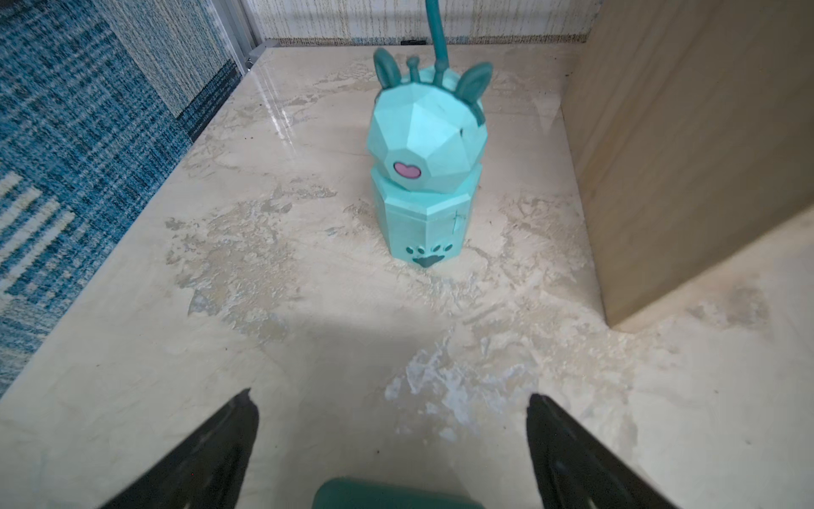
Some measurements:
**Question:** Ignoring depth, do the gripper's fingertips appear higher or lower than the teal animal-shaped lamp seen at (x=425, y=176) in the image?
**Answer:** In the image, the gripper's fingertips appear lower than the teal animal-shaped lamp seen at (x=425, y=176).

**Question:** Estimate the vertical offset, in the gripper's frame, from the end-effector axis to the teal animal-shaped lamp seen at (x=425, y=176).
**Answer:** It's 2.2 in up.

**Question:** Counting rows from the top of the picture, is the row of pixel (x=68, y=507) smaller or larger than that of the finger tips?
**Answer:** The row number is larger for pixel (x=68, y=507).

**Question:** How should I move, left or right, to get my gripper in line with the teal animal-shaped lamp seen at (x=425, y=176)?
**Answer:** Right for the teal animal-shaped lamp seen at (x=425, y=176).

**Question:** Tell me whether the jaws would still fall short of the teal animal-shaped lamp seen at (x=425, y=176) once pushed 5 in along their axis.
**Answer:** nope

